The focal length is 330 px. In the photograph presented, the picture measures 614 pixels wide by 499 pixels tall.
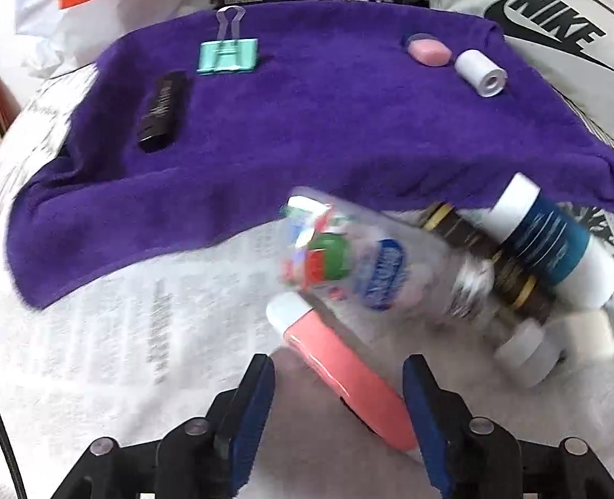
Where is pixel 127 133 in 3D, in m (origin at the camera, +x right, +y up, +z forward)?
(-0.119, 0.078, 0.188)

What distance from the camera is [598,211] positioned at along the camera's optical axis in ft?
0.54

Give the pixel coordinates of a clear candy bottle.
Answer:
(371,266)

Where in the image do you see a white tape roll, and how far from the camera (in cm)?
(482, 73), 19.5 cm

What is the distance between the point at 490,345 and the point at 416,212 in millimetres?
73

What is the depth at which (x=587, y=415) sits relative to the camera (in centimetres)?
10.1

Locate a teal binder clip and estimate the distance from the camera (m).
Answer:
(228, 57), 0.213 m

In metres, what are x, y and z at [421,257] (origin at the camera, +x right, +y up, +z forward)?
(0.040, -0.003, 0.110)

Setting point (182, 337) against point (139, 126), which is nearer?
point (182, 337)

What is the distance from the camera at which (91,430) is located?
0.345ft

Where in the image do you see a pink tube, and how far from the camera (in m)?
(322,341), 0.121 m

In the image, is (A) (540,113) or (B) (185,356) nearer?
(B) (185,356)

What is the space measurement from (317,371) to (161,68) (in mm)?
255

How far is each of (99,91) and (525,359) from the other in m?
0.28

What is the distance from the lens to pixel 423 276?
0.11m

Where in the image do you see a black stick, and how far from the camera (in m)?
(163, 111), 0.182 m

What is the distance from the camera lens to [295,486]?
9.8 centimetres

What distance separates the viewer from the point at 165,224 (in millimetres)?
137

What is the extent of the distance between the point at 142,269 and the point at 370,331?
10.9 centimetres

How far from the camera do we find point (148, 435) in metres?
0.11

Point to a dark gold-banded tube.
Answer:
[495, 260]

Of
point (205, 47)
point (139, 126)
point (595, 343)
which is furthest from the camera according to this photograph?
point (205, 47)

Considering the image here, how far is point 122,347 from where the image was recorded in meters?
0.13
